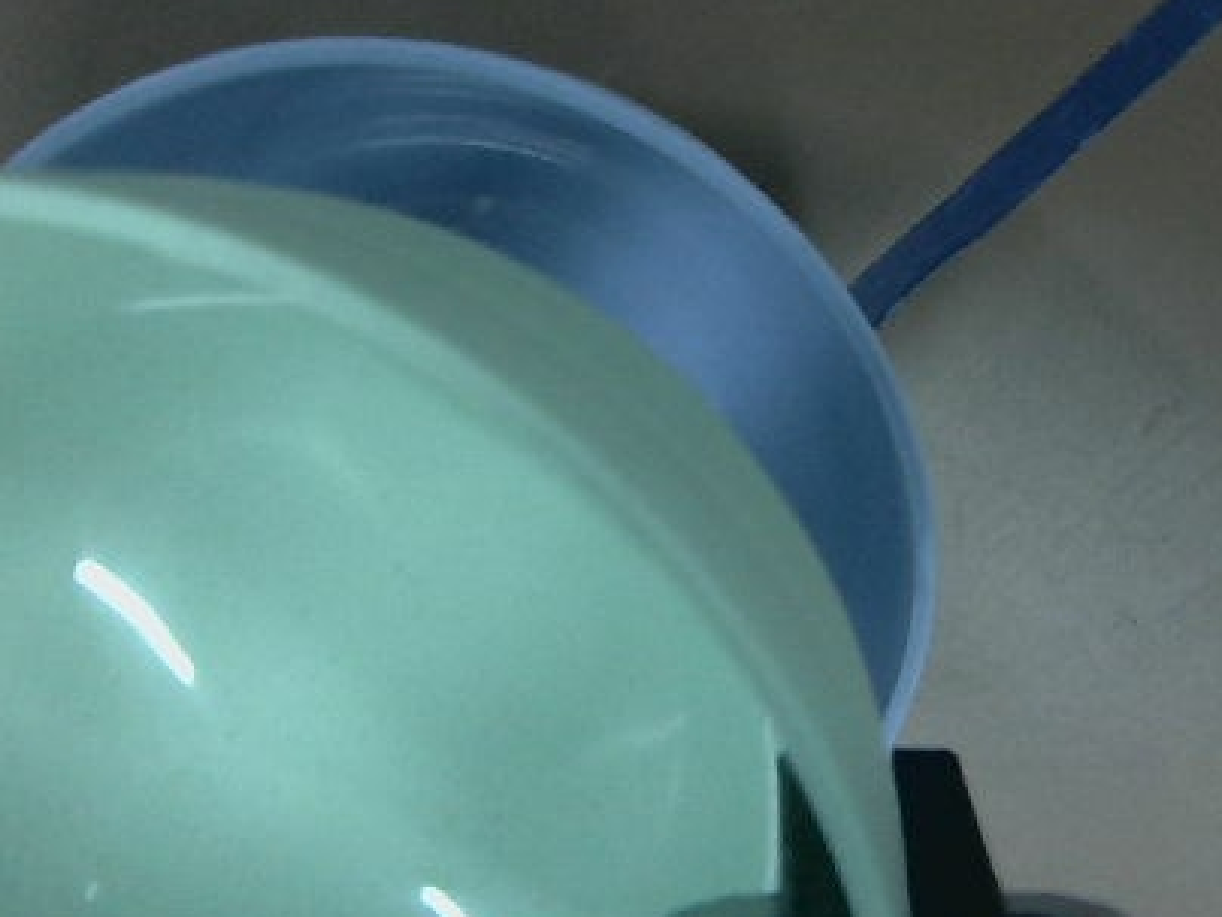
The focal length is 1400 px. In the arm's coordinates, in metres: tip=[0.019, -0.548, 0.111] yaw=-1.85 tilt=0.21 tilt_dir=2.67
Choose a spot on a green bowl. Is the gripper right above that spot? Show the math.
Green bowl: pixel (297, 634)
Where the gripper would land: (856, 611)
Error right in the image ≈ -0.078 m
Error up in the image ≈ 0.007 m
Image right, in the arm's axes = (cos(yaw), sin(yaw)) = (cos(-1.85), sin(-1.85)) = (-0.276, -0.961)
Image up, in the arm's axes = (-sin(yaw), cos(yaw)) = (0.961, -0.276)
Move = error right × image right + error up × image up = -0.078 × (-0.276, -0.961) + 0.007 × (0.961, -0.276) = (0.028, 0.073) m
New position = tip + move = (0.019, -0.548) + (0.028, 0.073) = (0.047, -0.475) m
Length of the move = √(0.028² + 0.073²) = 0.078 m
Lined up (within 0.02 m)? 0.078 ≥ 0.02, so no
